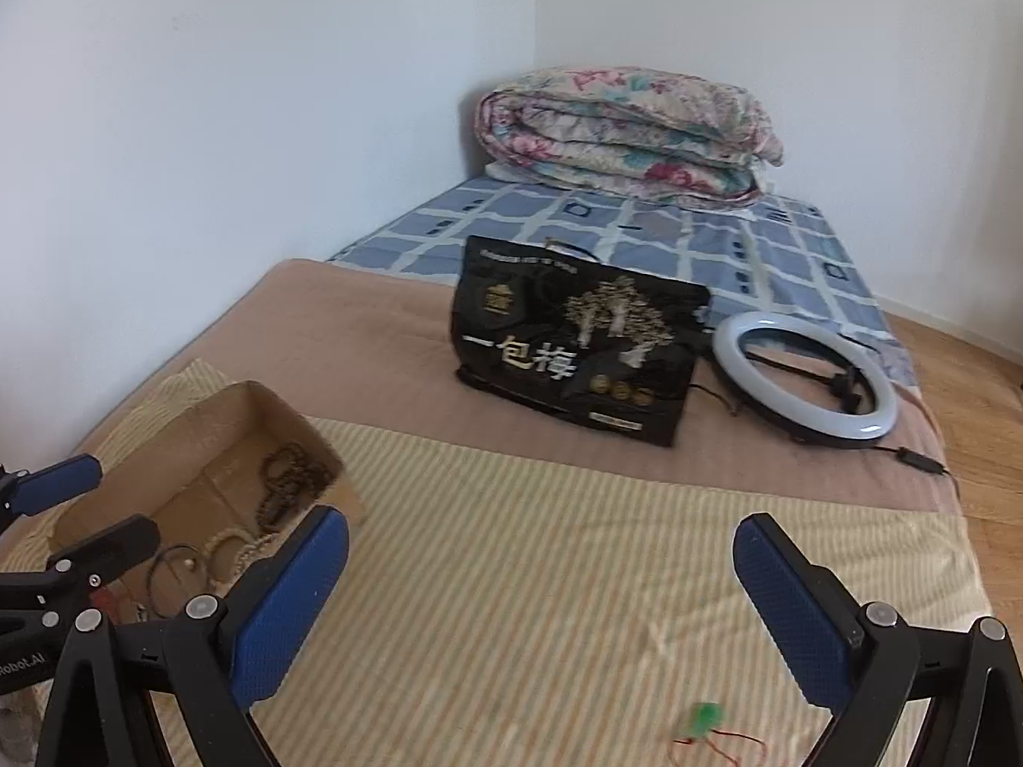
Of the yellow-striped cotton sheet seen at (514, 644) and the black snack bag, the camera is farther from the black snack bag.
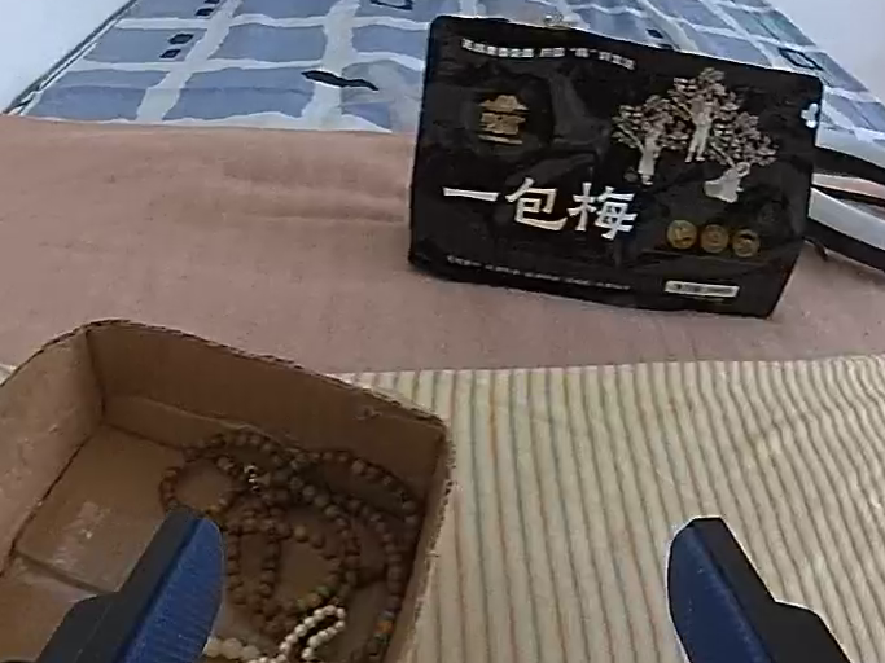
Of the black snack bag and the cardboard box seen at (35, 506), the camera is farther from the black snack bag.
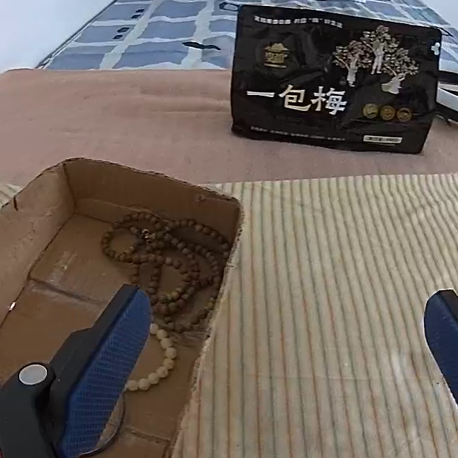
Of the brown cardboard box and the black snack bag, the camera is farther from the black snack bag.
